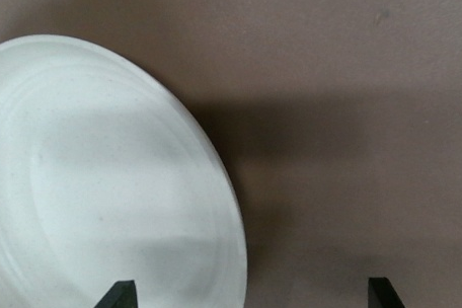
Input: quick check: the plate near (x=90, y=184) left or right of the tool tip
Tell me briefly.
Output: Left, that's it.
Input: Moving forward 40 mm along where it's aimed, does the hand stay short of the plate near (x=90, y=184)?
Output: yes
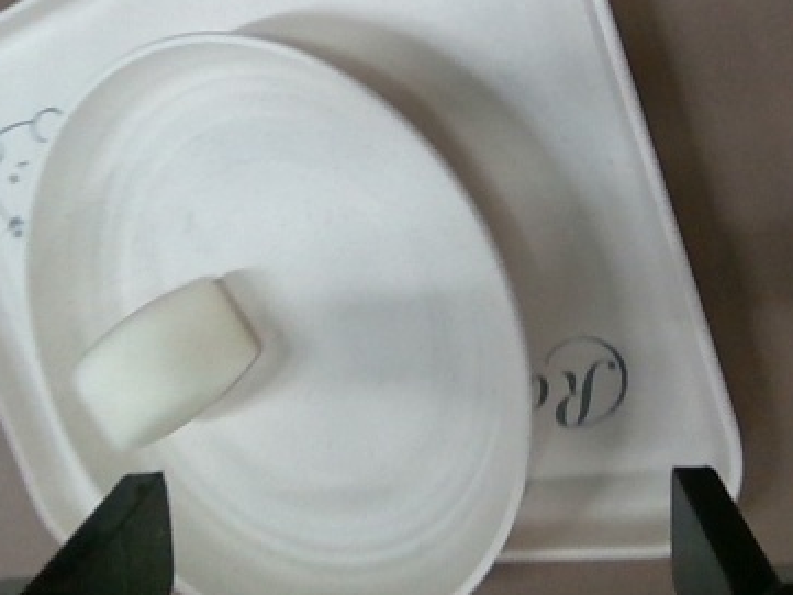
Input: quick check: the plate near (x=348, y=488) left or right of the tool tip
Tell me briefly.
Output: Left, that's it.
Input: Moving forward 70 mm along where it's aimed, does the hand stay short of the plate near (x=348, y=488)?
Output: yes
